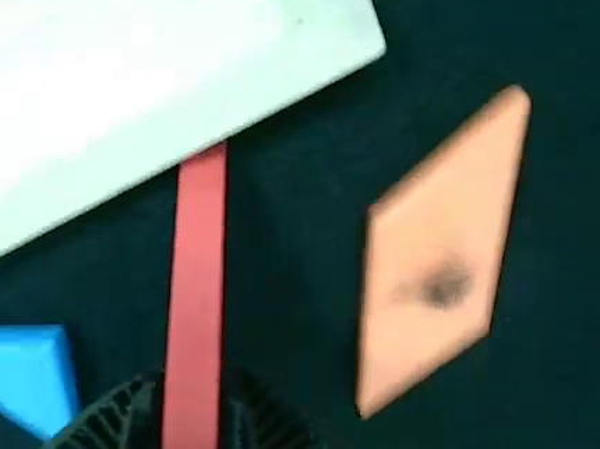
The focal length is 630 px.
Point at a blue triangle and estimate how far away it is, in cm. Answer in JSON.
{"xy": [4, 371], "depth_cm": 15.6}
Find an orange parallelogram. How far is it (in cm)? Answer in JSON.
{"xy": [440, 267], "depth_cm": 14.1}
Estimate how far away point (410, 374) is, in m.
0.160
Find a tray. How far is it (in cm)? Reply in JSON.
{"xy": [325, 57], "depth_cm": 12.2}
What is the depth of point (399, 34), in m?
0.125
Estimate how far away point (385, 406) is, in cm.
16.9
